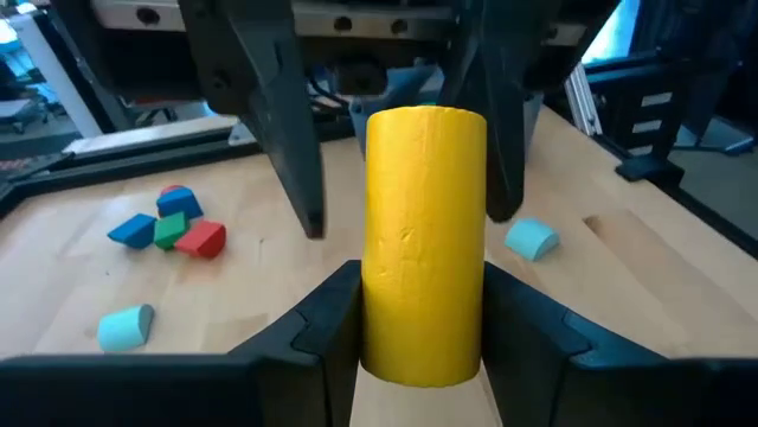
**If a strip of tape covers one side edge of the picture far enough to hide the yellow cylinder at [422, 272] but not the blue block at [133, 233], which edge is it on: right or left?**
Right.

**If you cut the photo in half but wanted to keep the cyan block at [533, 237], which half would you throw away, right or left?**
Left.

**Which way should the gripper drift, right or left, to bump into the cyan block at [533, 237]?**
Right.

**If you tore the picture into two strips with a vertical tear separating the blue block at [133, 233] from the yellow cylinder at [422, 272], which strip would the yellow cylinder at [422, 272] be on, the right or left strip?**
Right.

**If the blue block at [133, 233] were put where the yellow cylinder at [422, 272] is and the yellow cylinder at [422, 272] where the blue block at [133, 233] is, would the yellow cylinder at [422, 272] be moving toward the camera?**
No.

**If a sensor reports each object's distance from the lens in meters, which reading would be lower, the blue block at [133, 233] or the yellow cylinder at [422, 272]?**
The yellow cylinder.

